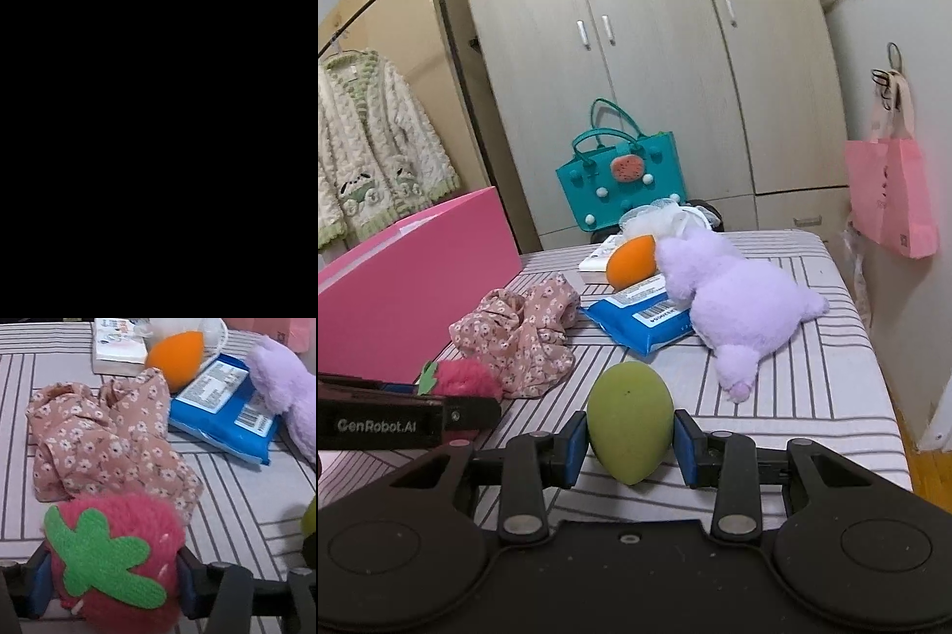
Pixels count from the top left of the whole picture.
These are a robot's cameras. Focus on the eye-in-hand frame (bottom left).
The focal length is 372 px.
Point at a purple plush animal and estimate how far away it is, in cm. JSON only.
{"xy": [305, 409], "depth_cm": 21.7}
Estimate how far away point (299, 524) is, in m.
0.20
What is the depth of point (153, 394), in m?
0.21
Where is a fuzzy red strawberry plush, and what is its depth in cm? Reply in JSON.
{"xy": [114, 572], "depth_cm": 12.9}
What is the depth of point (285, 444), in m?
0.25
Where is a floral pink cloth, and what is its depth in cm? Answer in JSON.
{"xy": [107, 448], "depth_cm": 16.5}
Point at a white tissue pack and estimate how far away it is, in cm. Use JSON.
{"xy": [117, 346], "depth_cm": 29.2}
